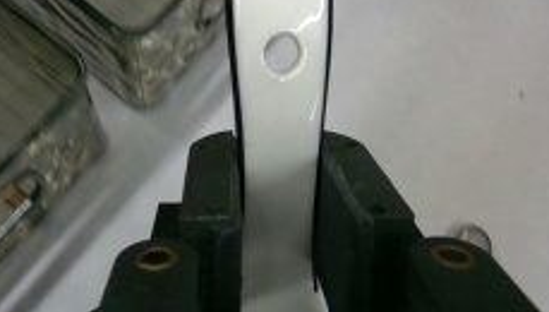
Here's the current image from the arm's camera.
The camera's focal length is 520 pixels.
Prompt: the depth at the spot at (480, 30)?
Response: Depth: 27.2 cm.

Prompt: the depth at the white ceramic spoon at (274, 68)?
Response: Depth: 9.1 cm.

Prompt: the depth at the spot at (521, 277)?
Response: Depth: 24.4 cm.

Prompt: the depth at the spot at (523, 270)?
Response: Depth: 24.5 cm.

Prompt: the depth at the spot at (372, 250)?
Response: Depth: 7.7 cm.

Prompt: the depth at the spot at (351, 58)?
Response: Depth: 25.4 cm.

